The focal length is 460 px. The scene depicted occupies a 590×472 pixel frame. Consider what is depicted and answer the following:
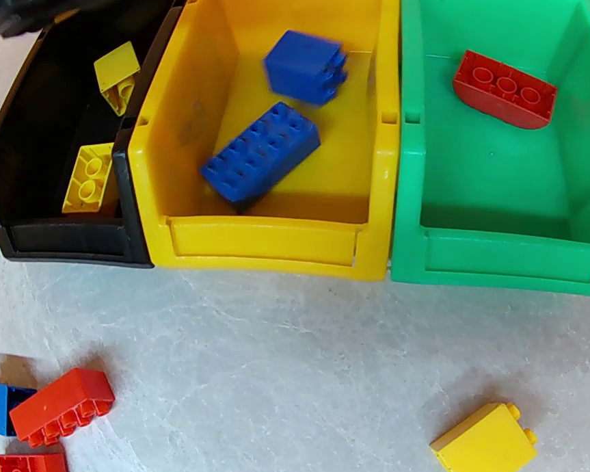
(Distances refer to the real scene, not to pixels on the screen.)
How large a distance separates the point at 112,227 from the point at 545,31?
0.283 meters

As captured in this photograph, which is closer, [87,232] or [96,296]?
[87,232]

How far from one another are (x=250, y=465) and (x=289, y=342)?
0.229 ft

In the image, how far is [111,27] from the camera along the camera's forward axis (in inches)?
11.17

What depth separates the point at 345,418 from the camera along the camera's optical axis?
221 millimetres

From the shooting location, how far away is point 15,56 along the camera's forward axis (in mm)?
381

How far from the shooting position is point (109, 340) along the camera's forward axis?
0.836ft

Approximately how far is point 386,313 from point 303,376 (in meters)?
0.055

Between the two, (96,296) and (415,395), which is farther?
(96,296)

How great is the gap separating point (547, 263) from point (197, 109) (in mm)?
202

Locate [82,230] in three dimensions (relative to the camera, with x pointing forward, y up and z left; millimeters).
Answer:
(234, 5, 118)

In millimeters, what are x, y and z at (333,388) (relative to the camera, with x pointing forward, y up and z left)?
(227, -78, -19)

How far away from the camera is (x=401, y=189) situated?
0.615ft

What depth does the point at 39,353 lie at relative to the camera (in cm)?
26.0

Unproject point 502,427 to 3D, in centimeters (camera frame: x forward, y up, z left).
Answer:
(17.9, -8.5, -9.3)

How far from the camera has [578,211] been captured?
226mm

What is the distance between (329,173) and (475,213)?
8.7 centimetres

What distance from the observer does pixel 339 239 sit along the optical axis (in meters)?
0.209

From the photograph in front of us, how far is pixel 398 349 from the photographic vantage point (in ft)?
0.752

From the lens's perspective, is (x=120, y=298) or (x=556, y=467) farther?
(x=120, y=298)

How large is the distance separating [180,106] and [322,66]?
0.284ft
